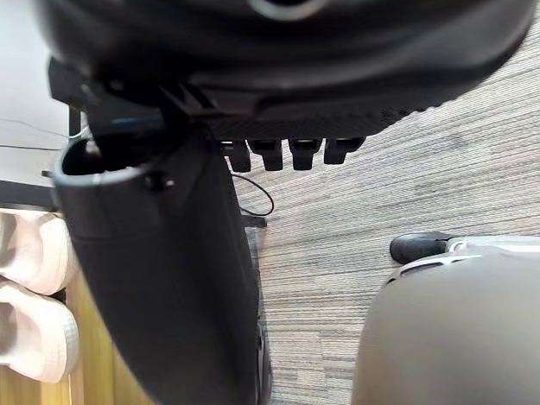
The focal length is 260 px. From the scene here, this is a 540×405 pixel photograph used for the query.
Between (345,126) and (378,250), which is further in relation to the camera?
(378,250)

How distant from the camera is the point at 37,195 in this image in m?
0.281

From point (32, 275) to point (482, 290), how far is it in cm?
39.5

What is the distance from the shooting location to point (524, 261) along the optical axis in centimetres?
10.8

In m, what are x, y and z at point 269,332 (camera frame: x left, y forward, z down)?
(0.002, 0.668, 0.339)

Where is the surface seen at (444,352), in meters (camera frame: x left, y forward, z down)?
(-0.075, 0.109, 0.065)

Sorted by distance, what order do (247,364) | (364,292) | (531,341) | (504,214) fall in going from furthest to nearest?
(364,292)
(504,214)
(531,341)
(247,364)

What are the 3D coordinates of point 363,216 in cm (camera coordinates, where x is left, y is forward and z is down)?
(-21.3, 59.0, 3.3)

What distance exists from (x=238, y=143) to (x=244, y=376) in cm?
6.6

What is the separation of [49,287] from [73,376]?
10.5 cm

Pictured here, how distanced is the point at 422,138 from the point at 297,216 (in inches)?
12.86

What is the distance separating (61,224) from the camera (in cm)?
29.2

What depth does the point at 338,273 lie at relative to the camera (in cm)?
60.2

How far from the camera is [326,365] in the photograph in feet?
1.937

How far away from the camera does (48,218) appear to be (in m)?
0.295

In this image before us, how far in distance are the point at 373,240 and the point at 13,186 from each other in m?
0.587

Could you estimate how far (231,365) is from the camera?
0.060 m

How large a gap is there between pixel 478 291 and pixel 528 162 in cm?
53.8

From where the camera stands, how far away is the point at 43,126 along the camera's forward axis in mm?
1088

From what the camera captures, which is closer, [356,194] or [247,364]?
[247,364]

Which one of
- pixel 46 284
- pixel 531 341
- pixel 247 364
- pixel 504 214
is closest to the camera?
pixel 247 364

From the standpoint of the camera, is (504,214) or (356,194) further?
(356,194)

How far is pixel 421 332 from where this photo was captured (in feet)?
0.337
